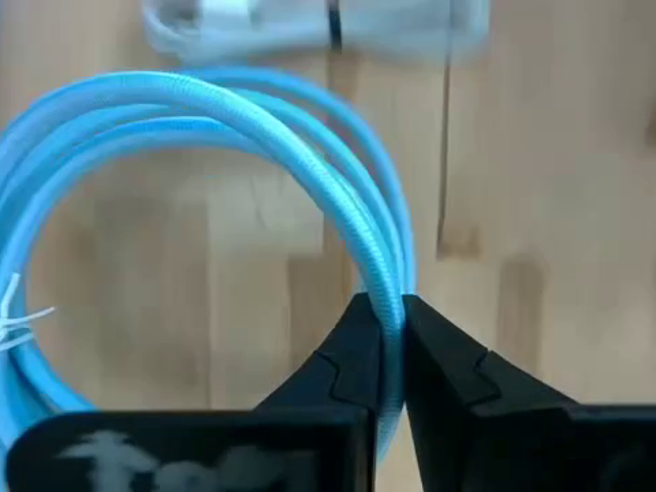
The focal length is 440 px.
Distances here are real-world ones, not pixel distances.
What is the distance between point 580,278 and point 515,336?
3.3cm

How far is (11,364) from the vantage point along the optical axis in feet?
0.413

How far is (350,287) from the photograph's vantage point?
0.559 feet

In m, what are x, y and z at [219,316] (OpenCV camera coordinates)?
(-0.042, 0.027, 0.174)

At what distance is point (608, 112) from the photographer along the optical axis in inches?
6.25

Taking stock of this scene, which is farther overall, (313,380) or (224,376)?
(224,376)

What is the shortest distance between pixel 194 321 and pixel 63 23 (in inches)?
4.66

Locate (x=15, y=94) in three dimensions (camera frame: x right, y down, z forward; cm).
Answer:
(-11.4, -5.5, 16.8)

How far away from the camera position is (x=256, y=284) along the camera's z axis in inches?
6.77

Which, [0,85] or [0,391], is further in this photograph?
[0,85]

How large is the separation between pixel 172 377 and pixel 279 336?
4.5 cm

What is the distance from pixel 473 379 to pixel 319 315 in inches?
4.28

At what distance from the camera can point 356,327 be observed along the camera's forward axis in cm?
8.7

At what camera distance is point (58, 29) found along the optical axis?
0.165m

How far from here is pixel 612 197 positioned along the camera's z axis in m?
0.162

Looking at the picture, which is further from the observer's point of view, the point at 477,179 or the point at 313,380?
the point at 477,179

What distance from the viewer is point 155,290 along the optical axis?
174 mm
